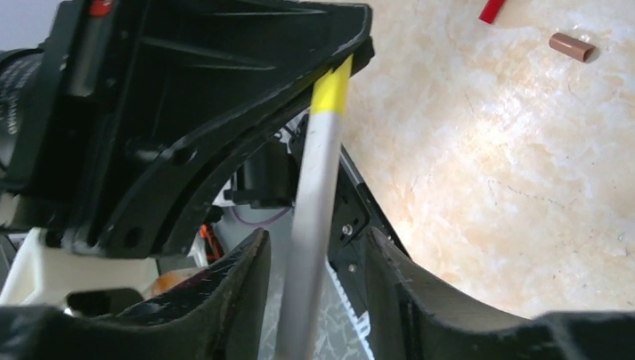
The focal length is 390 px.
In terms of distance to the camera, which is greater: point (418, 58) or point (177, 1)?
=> point (418, 58)
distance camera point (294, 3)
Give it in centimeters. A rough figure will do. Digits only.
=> 14
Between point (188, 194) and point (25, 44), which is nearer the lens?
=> point (188, 194)
